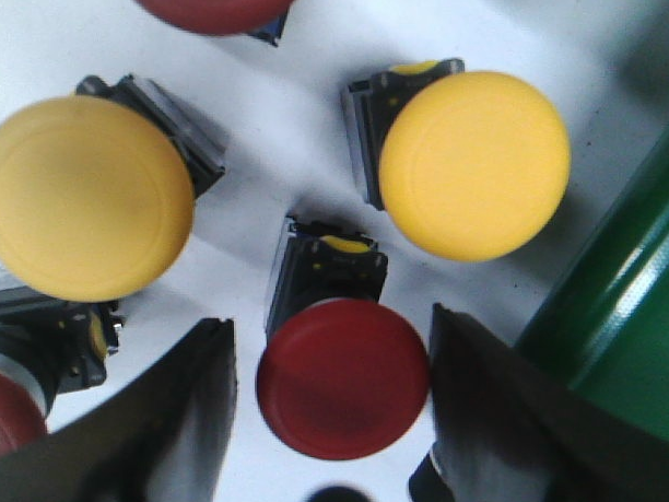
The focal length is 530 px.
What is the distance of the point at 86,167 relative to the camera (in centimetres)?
9.4

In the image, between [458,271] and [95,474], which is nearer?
[95,474]

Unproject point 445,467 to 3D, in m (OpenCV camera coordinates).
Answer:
(0.023, 0.044, 0.113)

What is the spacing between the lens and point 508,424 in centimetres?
8.5

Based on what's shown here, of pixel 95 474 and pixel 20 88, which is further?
pixel 20 88

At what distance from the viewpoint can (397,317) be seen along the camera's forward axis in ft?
0.386

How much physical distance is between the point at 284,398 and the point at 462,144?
64 mm

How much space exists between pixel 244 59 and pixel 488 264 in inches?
4.37

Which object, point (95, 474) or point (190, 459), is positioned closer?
point (95, 474)

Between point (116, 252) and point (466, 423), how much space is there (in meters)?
0.073

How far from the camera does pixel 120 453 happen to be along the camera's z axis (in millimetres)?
67

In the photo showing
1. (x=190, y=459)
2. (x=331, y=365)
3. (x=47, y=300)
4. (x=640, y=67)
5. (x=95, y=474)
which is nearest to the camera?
(x=95, y=474)

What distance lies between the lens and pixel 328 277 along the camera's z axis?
0.149 m

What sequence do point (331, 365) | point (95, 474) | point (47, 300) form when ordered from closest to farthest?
point (95, 474)
point (331, 365)
point (47, 300)

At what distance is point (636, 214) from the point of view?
0.418ft

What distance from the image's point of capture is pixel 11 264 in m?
0.098

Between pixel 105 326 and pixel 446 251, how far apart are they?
10.3cm

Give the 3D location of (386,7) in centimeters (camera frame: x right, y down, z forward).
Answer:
(1.6, -7.6, 16.5)

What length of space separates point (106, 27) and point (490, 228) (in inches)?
4.89

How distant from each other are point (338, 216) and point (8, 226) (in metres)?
0.107

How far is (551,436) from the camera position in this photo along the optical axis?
0.072m

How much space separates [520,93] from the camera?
0.102m

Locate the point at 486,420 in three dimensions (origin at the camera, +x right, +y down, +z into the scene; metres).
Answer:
(0.026, 0.029, 0.093)
